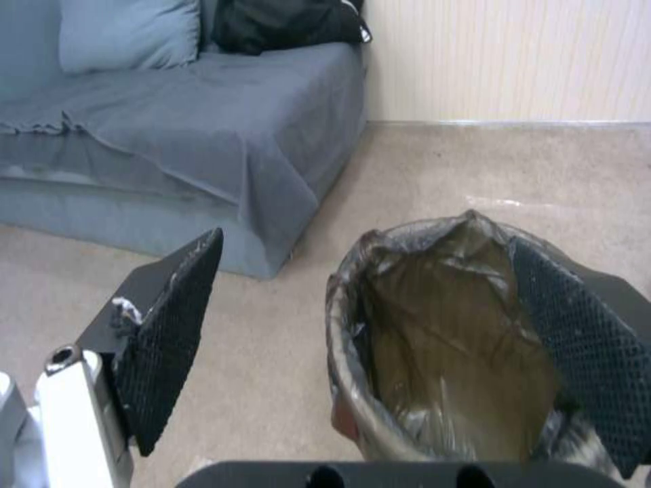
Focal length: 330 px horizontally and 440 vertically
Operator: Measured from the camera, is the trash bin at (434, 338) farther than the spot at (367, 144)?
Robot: No.
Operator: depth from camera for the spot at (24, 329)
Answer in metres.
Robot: Its depth is about 0.804 metres.
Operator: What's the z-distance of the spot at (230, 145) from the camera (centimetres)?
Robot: The camera is 63.1 centimetres from the spot at (230, 145).
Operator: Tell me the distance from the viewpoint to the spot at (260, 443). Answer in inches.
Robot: Roughly 21.1 inches from the viewpoint.
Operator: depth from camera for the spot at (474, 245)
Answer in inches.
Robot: Its depth is about 15.1 inches.
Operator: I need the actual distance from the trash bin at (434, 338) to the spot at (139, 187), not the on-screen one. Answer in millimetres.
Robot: Roughly 702 millimetres in a straight line.
